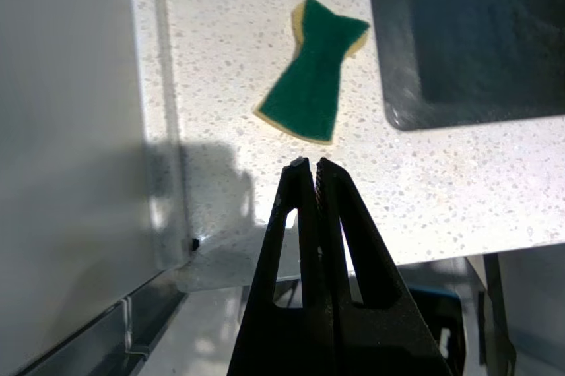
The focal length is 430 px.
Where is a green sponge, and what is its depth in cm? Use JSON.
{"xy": [298, 108], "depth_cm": 30.7}
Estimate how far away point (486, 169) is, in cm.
32.8
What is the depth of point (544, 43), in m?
0.583
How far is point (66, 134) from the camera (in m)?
0.157
